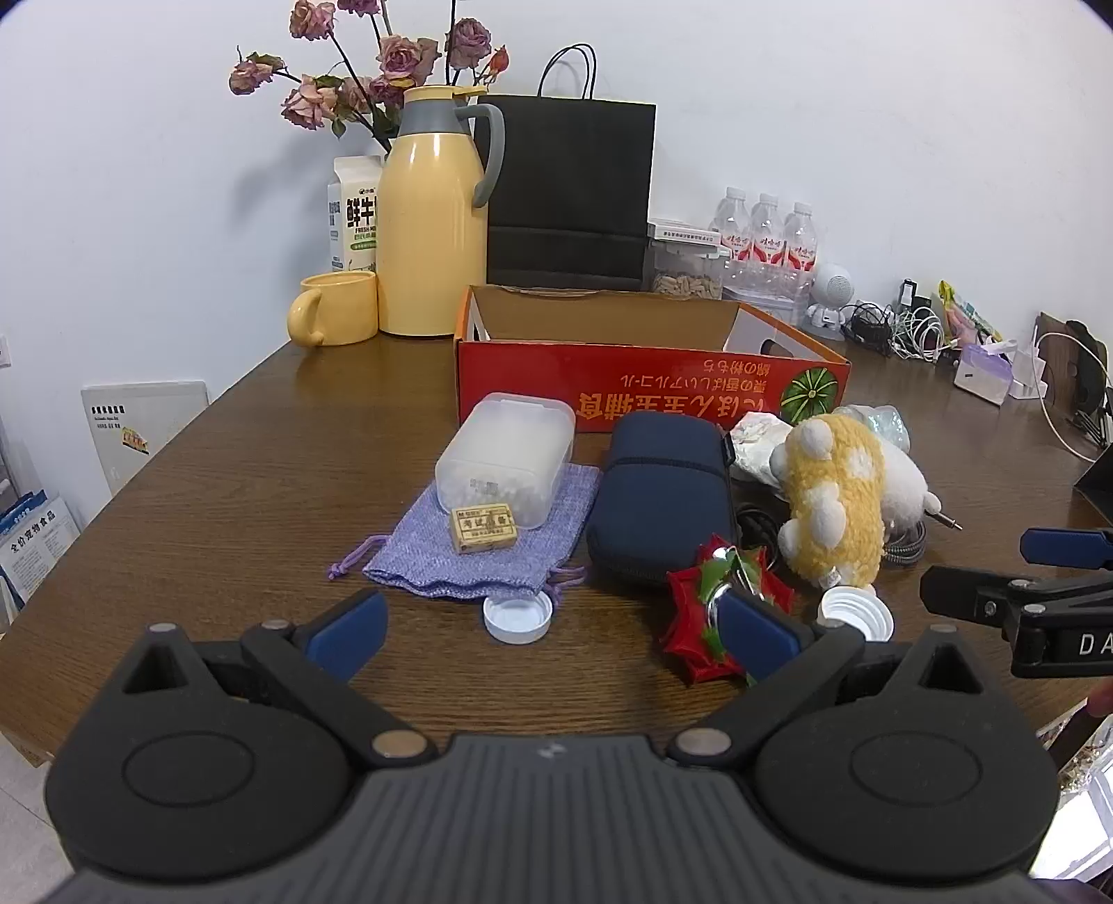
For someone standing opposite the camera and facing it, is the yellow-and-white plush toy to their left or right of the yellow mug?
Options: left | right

left

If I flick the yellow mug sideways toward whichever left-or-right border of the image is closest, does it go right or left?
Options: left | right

left

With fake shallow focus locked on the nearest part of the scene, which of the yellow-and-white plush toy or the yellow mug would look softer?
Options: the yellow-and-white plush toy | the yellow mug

the yellow mug

